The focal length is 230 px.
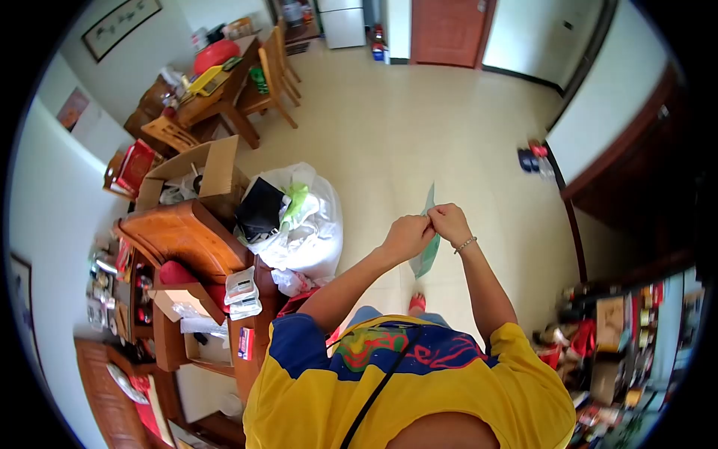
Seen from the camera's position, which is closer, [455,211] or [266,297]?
[455,211]

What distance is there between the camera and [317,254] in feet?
3.451

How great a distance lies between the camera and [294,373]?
212 millimetres

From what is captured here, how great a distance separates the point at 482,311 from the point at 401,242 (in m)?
0.212

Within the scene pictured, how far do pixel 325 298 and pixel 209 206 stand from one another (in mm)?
683

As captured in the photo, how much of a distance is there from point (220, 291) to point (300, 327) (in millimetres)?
942

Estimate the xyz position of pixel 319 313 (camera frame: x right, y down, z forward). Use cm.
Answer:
(-7.5, 15.4, 39.1)

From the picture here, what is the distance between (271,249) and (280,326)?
66.6 centimetres

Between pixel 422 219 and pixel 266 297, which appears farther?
pixel 266 297

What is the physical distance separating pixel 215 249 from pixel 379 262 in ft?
2.385

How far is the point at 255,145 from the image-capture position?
1874mm

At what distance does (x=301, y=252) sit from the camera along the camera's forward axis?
0.985 meters

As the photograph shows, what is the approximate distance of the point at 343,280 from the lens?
40.7cm

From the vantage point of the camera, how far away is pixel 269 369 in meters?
0.217

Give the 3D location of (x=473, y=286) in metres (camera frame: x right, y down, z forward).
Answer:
(0.218, 0.113, 0.397)

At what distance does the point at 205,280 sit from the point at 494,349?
4.055ft

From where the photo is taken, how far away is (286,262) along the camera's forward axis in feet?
3.112

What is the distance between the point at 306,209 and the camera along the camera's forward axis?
102.0 cm

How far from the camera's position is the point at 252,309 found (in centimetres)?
81.4

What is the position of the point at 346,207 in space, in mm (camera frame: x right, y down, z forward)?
(-119, -171, 1923)
